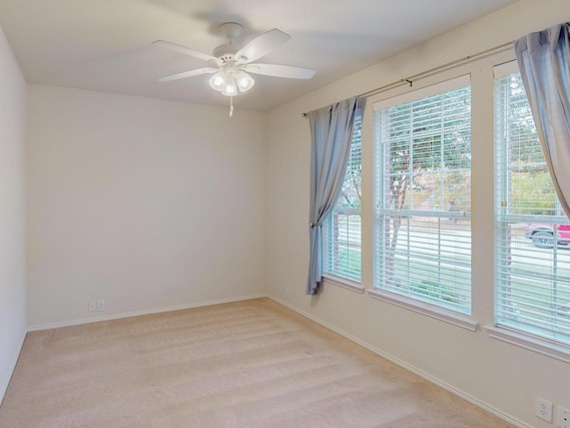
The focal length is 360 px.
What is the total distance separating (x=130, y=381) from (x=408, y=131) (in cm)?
300

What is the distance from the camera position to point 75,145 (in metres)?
3.98

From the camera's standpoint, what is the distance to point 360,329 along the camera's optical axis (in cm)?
357

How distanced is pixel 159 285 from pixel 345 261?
2312 millimetres

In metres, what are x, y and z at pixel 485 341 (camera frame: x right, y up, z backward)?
(1.34, -0.85, -2.50)

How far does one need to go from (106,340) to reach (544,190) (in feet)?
12.6

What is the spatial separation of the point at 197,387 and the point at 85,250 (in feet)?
7.48

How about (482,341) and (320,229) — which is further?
(320,229)

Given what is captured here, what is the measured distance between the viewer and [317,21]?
257 centimetres

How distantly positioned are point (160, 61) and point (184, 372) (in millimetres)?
2672

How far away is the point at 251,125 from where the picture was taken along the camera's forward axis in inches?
201

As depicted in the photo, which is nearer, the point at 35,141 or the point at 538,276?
the point at 538,276

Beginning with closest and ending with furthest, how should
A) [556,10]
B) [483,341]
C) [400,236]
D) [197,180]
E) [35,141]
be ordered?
[556,10]
[483,341]
[400,236]
[35,141]
[197,180]

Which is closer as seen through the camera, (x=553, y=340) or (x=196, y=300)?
(x=553, y=340)

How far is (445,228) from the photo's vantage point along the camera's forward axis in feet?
9.30

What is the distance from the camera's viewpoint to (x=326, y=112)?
389 centimetres

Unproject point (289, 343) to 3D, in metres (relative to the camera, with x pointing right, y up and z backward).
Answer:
(0.04, -1.26, -3.55)

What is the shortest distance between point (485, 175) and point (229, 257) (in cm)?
336

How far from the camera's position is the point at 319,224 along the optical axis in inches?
159

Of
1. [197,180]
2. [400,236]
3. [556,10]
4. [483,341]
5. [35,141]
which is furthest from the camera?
[197,180]

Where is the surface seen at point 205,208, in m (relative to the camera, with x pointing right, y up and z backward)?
(-1.05, 0.07, -4.79)

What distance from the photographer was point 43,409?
94.0 inches

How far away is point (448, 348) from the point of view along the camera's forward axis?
274 centimetres
